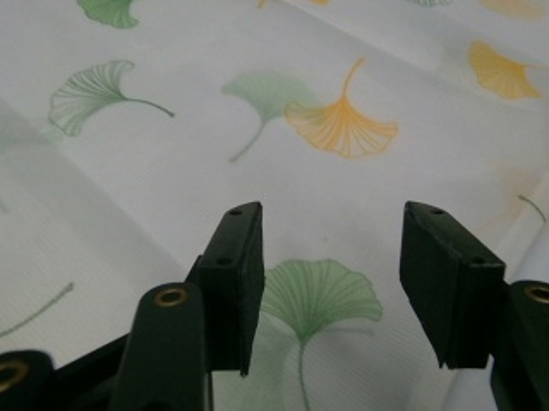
As the crow flies, the green leaf @ 316,300 to point 311,331 is 0.013 meters.
Weighing point 440,146 against the green leaf @ 316,300 for camera distance, the nearer is the green leaf @ 316,300.
Point 518,53 lies at roughly 0.233 meters from the camera.
